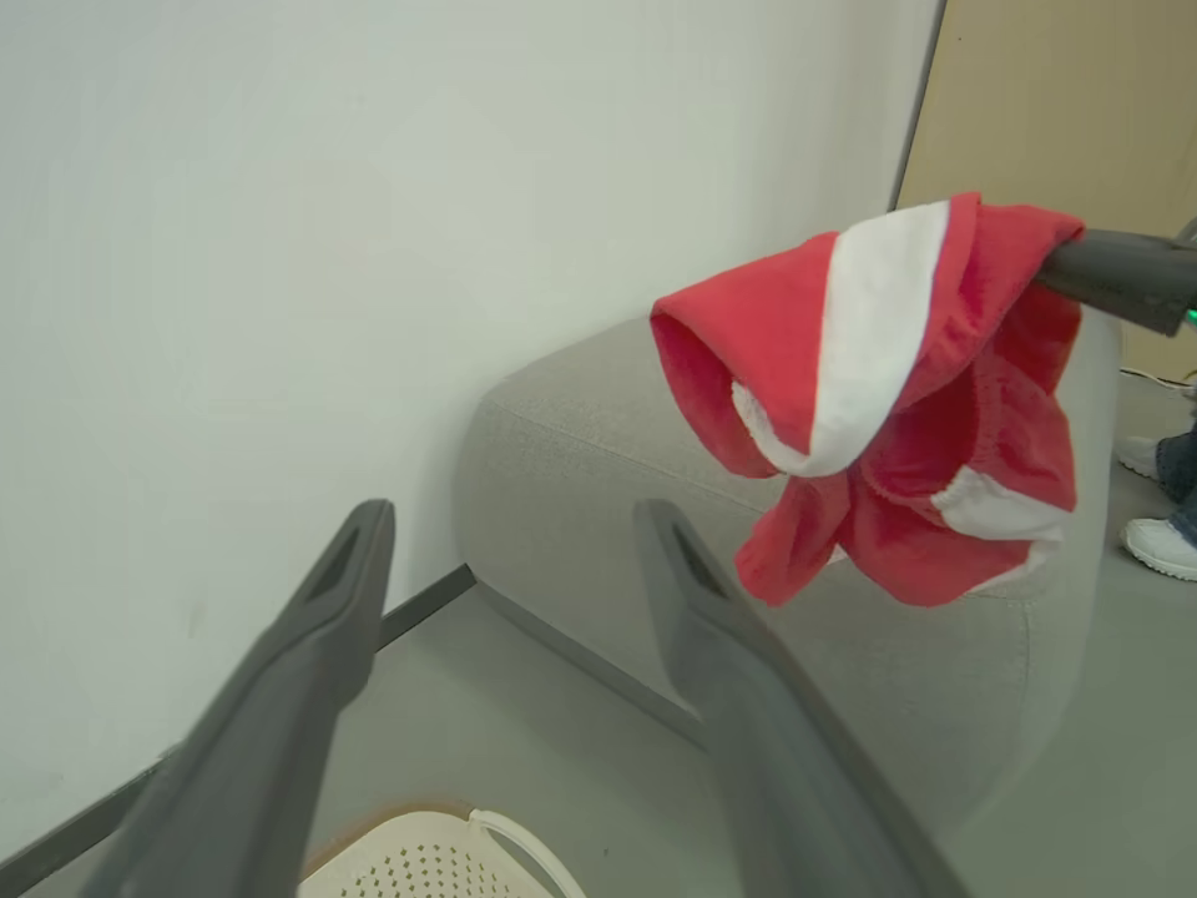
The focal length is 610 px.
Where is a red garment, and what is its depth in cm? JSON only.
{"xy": [862, 357], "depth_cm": 18.9}
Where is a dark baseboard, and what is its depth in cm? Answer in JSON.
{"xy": [75, 837], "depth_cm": 54.2}
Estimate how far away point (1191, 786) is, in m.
0.589
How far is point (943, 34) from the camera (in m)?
1.427
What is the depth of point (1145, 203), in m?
1.395
